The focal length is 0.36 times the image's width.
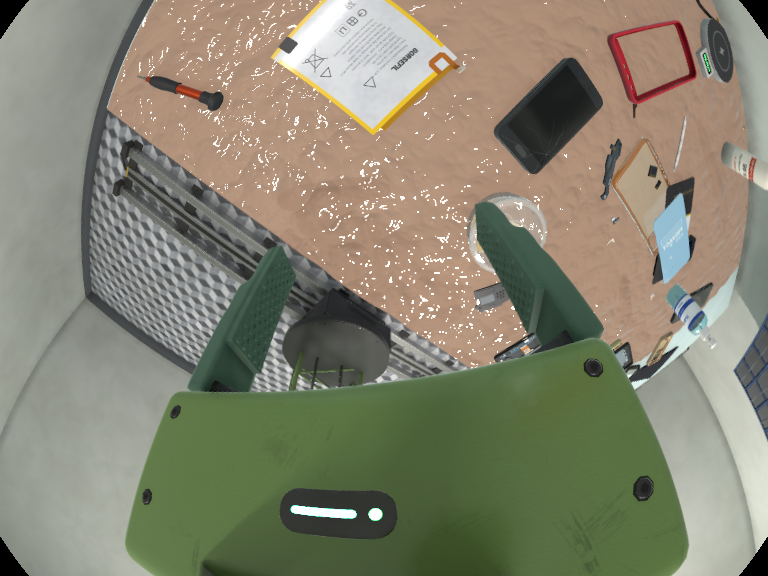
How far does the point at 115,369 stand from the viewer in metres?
1.222

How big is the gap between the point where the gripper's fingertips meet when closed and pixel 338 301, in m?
1.046

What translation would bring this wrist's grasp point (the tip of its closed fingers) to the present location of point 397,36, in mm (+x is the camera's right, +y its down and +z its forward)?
(13, -168, 5)

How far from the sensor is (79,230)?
0.881 metres

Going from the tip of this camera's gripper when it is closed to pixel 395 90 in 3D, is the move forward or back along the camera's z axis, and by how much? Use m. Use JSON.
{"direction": "forward", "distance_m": 0.035}

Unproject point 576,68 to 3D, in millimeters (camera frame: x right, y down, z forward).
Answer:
(167, -191, 143)

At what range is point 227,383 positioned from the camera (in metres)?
0.086

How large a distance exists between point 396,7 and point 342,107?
0.322 ft

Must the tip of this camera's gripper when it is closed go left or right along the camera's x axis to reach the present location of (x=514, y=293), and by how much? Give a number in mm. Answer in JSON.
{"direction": "right", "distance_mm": 53}

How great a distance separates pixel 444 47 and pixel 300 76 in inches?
4.57

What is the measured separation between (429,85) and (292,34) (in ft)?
0.392

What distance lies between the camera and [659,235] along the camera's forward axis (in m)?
0.236

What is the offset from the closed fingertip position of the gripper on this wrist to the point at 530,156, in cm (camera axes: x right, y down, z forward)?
(13.3, -9.2, 5.7)

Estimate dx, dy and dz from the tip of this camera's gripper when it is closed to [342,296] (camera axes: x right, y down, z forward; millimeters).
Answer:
(-186, 63, 1098)

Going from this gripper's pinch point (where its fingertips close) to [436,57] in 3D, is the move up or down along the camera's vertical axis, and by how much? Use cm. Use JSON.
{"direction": "up", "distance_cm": 15.5}

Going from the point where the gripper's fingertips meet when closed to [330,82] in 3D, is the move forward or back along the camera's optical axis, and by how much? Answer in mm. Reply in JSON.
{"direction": "forward", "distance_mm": 29}

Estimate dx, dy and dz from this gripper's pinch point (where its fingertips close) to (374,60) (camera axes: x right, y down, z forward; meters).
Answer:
(-0.004, -0.151, 0.018)

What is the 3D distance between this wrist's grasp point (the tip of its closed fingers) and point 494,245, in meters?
0.060

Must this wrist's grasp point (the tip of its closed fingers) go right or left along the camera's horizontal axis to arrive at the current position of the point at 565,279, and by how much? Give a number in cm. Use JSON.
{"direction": "right", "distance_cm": 6.0}

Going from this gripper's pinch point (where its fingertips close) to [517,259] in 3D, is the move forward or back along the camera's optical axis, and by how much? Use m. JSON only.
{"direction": "back", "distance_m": 0.056}
